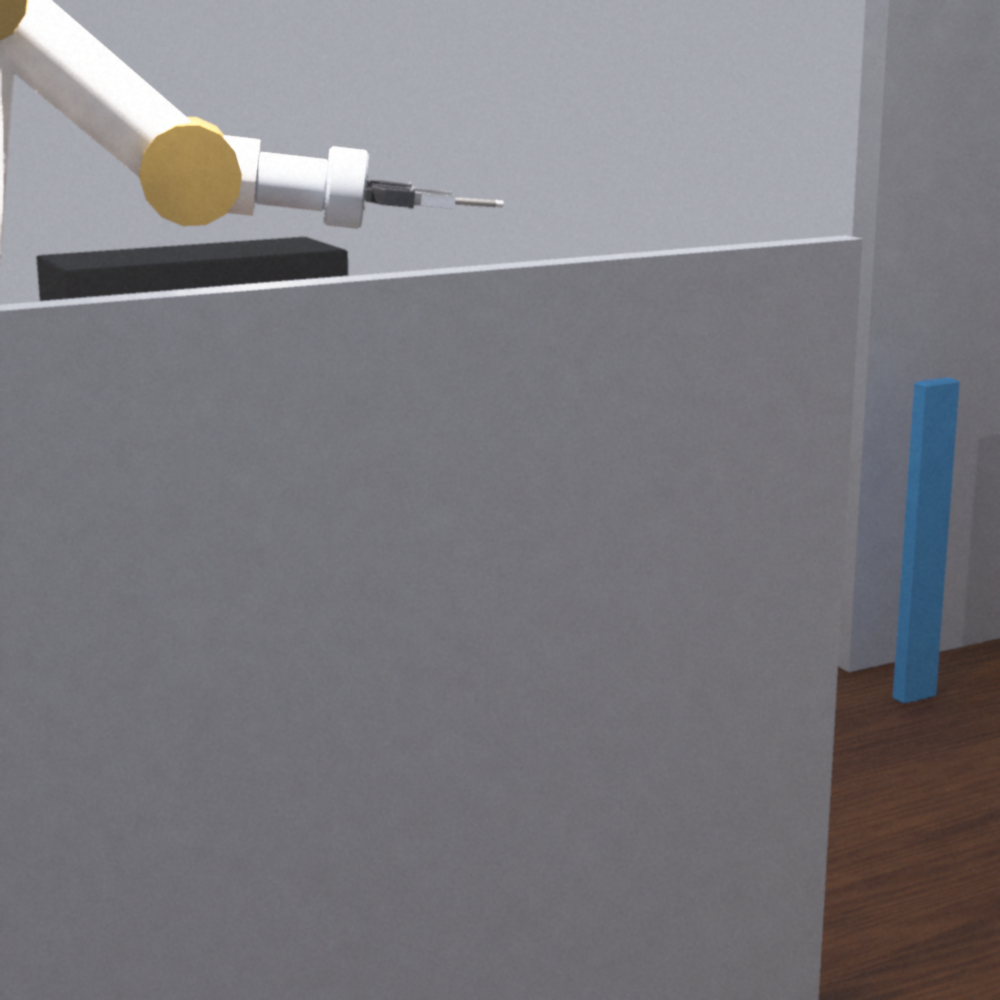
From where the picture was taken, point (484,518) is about 117.9cm away.
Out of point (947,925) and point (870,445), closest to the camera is point (947,925).
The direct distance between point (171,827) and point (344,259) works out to 260.5cm.
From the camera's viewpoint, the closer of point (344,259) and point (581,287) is point (581,287).
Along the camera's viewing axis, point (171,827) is 112.6cm out.
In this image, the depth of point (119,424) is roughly 104.0cm.
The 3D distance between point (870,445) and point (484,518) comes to 226.5cm.
